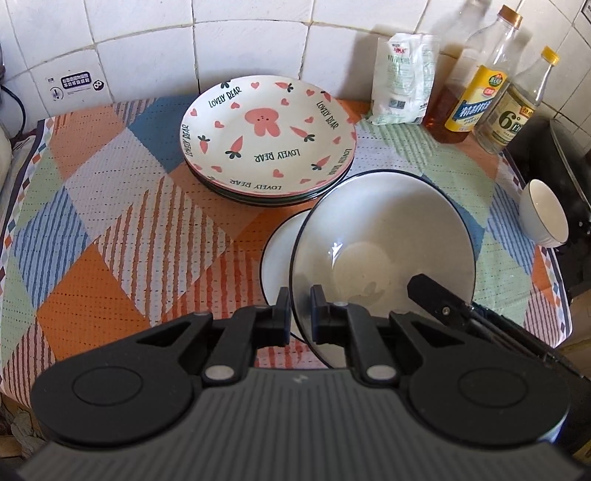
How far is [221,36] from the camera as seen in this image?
0.963 feet

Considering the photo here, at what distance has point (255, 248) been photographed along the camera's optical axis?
0.916 ft

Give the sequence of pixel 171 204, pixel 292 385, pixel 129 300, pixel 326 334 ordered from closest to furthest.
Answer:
pixel 292 385, pixel 326 334, pixel 129 300, pixel 171 204

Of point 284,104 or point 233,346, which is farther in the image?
point 284,104

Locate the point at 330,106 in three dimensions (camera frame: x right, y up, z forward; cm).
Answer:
(4.4, 15.7, 33.2)

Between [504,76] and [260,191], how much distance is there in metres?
0.395

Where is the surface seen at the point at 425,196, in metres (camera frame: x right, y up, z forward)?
(0.080, 0.020, 0.159)

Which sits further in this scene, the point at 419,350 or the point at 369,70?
the point at 369,70

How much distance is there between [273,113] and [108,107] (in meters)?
0.278

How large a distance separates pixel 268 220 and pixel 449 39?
38.2 centimetres

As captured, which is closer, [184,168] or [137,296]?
[137,296]

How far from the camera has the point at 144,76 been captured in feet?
1.051

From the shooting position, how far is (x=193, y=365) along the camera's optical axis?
7.0cm

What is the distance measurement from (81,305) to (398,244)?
0.313 metres

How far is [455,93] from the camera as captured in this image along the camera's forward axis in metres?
0.334

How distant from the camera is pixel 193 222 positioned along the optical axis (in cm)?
28.2

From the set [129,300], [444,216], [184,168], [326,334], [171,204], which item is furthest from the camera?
[184,168]

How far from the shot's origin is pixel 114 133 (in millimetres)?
323

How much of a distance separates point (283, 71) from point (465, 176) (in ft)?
1.070

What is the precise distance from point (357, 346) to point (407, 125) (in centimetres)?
42.6

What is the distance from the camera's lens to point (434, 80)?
1.190ft

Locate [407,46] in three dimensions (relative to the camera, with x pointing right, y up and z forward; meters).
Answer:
(0.152, 0.248, 0.294)

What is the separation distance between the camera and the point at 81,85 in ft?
0.963
